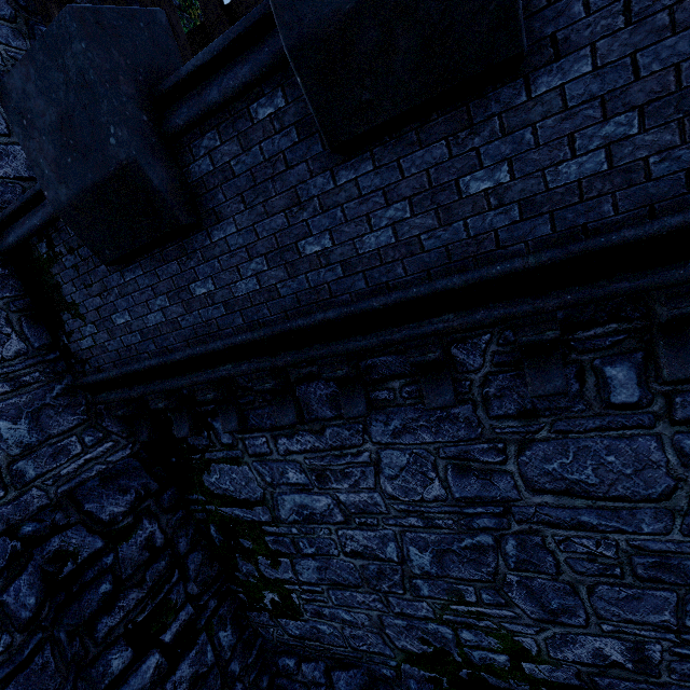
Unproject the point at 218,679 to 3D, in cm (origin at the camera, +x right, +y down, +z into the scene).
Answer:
(-217, 574, 591)

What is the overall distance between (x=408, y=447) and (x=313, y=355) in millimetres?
1661

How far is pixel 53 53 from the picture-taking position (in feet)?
9.65

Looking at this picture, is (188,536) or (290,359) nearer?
(290,359)

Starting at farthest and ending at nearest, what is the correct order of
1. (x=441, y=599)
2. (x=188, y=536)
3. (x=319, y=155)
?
(x=188, y=536)
(x=441, y=599)
(x=319, y=155)

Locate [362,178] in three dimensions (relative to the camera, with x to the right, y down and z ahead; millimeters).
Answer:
(148, -1387, 2873)

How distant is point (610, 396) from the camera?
320 cm

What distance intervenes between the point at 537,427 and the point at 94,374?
596 cm

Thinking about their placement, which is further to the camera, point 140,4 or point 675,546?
point 140,4

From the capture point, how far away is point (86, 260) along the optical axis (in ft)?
14.4

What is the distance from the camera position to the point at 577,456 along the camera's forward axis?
11.5ft

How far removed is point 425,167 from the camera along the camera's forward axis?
2.68 m

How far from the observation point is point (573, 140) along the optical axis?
2314mm

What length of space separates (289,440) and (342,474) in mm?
873

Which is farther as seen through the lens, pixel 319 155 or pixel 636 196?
pixel 319 155

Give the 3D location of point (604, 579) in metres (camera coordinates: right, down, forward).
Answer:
(2.89, 2.61, 3.84)

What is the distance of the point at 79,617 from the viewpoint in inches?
180

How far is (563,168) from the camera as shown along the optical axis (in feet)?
7.81

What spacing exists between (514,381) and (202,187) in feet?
12.1

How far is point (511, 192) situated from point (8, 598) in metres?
6.62

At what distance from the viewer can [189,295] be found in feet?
13.1

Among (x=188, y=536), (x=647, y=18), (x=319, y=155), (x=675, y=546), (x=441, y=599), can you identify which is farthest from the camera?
(x=188, y=536)

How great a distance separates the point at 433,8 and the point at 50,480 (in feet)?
22.4
